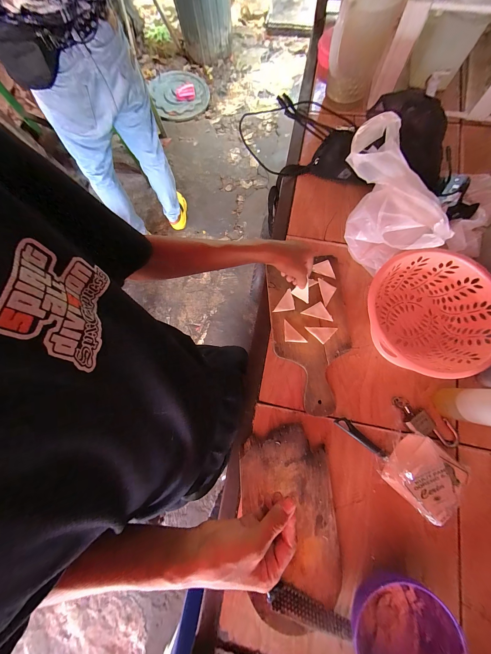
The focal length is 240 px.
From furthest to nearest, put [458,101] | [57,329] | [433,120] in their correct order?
[458,101]
[433,120]
[57,329]

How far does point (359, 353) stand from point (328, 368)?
7.9 centimetres

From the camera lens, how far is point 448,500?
406 millimetres

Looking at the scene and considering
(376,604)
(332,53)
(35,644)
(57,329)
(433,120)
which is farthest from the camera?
(35,644)

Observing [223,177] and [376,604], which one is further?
[223,177]

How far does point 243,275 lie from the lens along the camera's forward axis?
4.862 feet

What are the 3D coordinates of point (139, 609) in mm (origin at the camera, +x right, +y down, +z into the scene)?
(-549, 1457, 1226)

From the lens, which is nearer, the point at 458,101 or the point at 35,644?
the point at 458,101

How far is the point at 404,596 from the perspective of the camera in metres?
0.402

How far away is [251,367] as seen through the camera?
0.521 m

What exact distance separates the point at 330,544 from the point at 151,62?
3.097 meters

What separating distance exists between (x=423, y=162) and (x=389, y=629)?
862 millimetres

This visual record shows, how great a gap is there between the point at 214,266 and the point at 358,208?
31.4cm

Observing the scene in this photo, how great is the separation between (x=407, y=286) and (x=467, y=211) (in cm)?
19.7

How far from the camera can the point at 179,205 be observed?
150.1 centimetres

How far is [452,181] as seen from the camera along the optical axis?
1.776 feet

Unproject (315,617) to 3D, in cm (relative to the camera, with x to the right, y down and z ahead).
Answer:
(11.6, 48.1, 39.2)

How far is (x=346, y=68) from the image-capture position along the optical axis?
585 millimetres

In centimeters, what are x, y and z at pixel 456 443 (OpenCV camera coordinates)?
(41.1, 22.8, 46.3)

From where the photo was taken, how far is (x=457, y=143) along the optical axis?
668mm

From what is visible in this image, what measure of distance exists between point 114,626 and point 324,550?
1582 mm

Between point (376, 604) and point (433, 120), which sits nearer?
point (376, 604)

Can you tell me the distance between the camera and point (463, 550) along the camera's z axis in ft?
1.364
